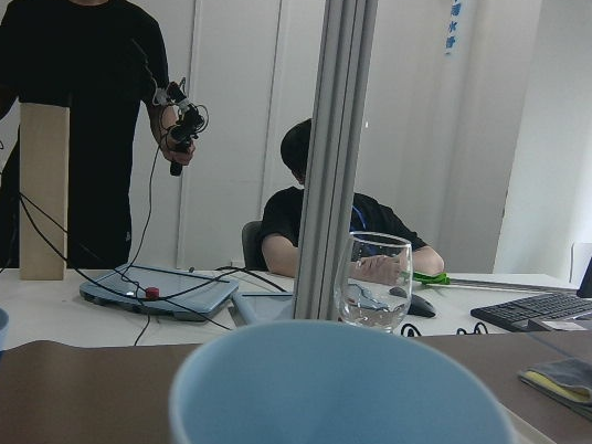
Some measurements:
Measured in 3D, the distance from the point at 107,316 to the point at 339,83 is 0.64 meters.
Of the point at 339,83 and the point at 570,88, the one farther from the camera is the point at 570,88.
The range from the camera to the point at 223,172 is 2.59 meters.
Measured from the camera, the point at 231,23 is 2.45 meters away.
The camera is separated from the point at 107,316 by 0.98 meters.
